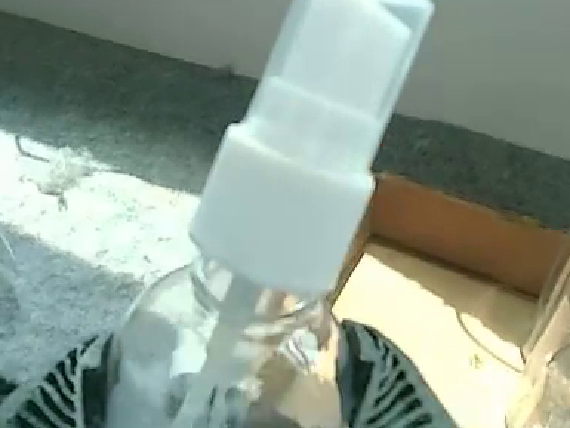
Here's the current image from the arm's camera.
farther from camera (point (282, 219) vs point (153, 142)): Point (153, 142)
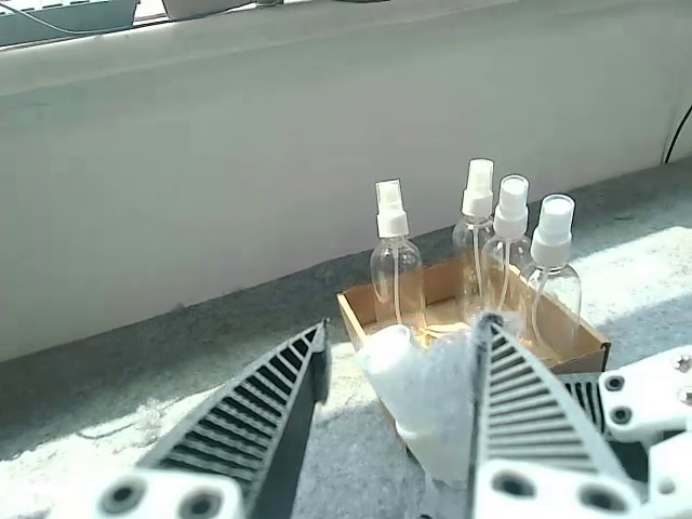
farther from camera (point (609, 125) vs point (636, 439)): Point (609, 125)
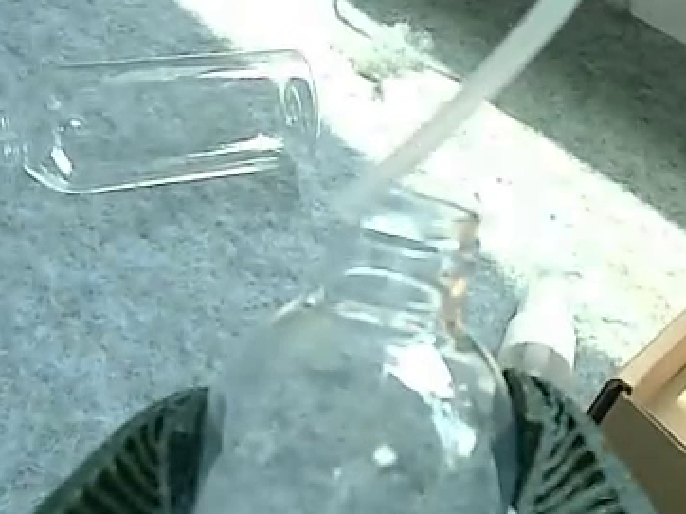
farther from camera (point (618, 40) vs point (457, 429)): Point (618, 40)
